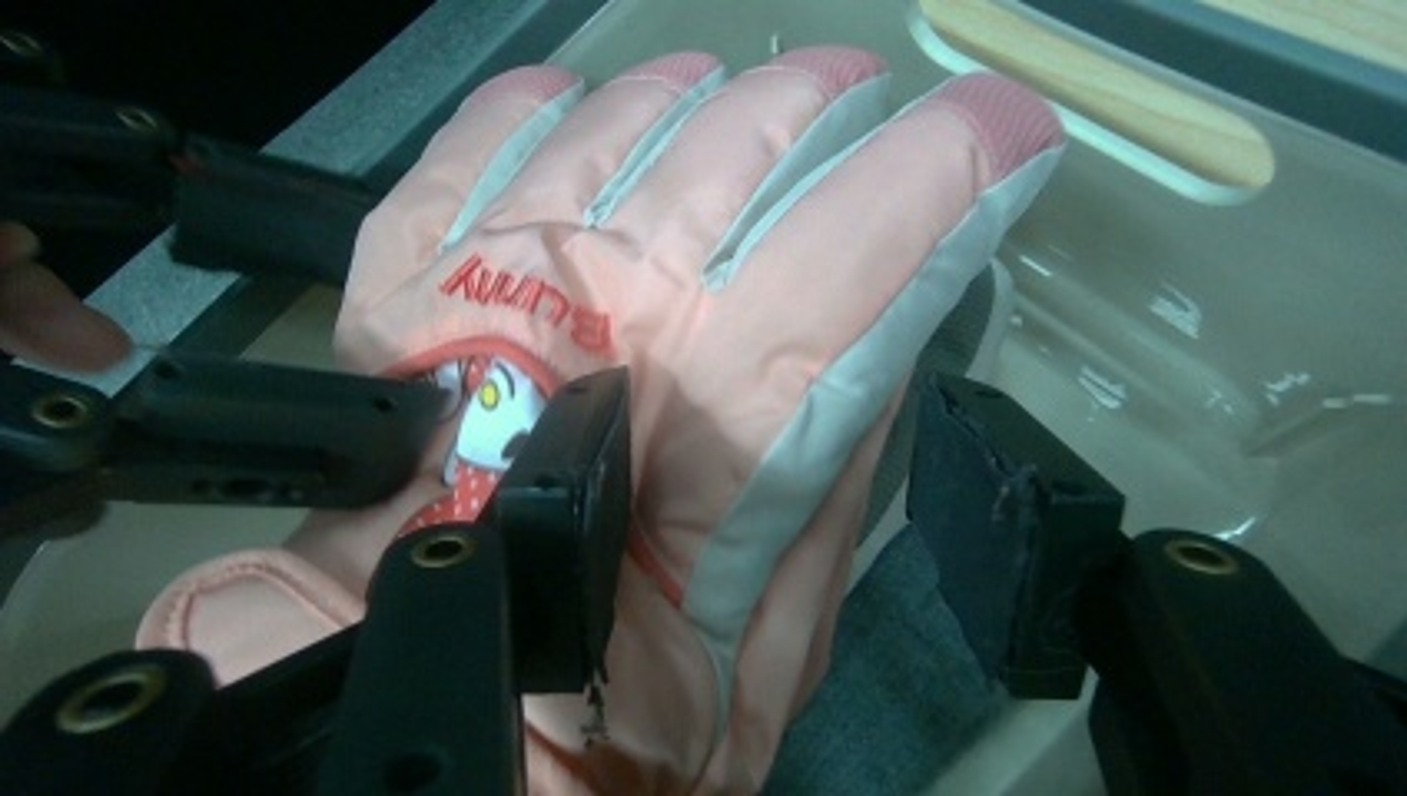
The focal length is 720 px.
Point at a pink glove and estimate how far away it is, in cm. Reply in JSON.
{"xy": [681, 223], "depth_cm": 10.1}
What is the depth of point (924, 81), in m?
0.180
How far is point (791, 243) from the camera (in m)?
0.098
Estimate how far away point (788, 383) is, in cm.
9.3
